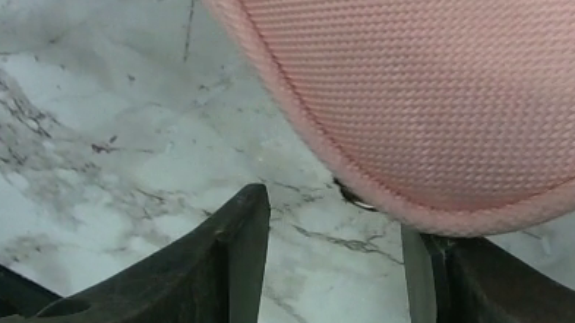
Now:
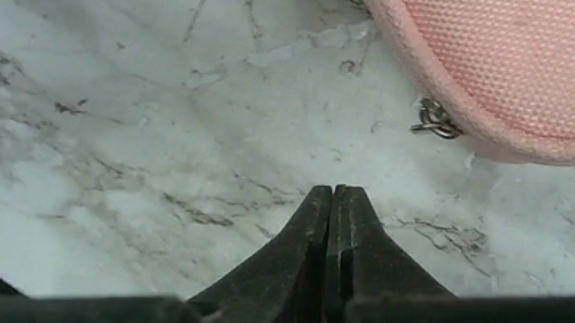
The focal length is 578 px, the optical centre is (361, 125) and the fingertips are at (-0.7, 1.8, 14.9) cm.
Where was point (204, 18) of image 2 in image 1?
[196, 31]
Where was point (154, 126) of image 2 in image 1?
[179, 148]
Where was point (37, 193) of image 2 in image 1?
[98, 231]
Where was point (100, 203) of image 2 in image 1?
[152, 231]
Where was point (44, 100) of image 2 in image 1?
[82, 144]
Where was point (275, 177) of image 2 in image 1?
[300, 176]
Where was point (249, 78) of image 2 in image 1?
[251, 82]
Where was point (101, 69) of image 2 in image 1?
[121, 104]
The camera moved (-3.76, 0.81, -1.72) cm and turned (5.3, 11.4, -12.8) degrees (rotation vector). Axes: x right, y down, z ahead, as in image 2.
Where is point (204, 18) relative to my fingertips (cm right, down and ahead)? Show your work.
Match in image 1: (196, 31)
Lens distortion: small
Corrected for the turn = (196, 31) rotated by (-5.3, -11.4, 12.8) degrees = (88, 30)
Parallax in x = 88 - 204 = -116 px
Pixels from centre = 88 - 361 = -273 px
Depth = (focal length * move right - pixels from centre * move ahead) / parallax = (578 * (-3.76) - (-273) * (-1.72)) / (-116) = (-2173.28 - 469.56) / (-116) = -2642.84 / (-116) = 22.8 cm
Right of the camera = (x - centre x) * depth / focal length = (204 - 361) * 22.8 / 578 = -6.2 cm
Down from the camera = (y - centre y) * depth / focal length = (18 - 125) * 22.8 / 578 = -4.2 cm
Offset = (right, down, depth) - fingertips = (-6.2, -4.2, 22.8) - (-0.7, 1.8, 14.9) = (-5.5, -6.0, 7.9) cm
Between the fingers? no
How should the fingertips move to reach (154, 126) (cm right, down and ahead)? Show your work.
Match in image 1: (179, 148)
Lens distortion: small
Corrected for the turn = (179, 148) rotated by (-5.3, -11.4, 12.8) degrees = (35, 147)
Parallax in x = 35 - 154 = -119 px
Pixels from centre = 35 - 361 = -326 px
Depth = (focal length * move right - pixels from centre * move ahead) / parallax = (578 * (-3.76) - (-326) * (-1.72)) / (-119) = (-2173.28 - 560.72) / (-119) = -2734 / (-119) = 23.0 cm
Right of the camera = (x - centre x) * depth / focal length = (154 - 361) * 23.0 / 578 = -8.2 cm
Down from the camera = (y - centre y) * depth / focal length = (126 - 125) * 23.0 / 578 = 0.0 cm
Offset = (right, down, depth) - fingertips = (-8.2, 0.0, 23.0) - (-0.7, 1.8, 14.9) = (-7.5, -1.8, 8.1) cm
Between the fingers? no
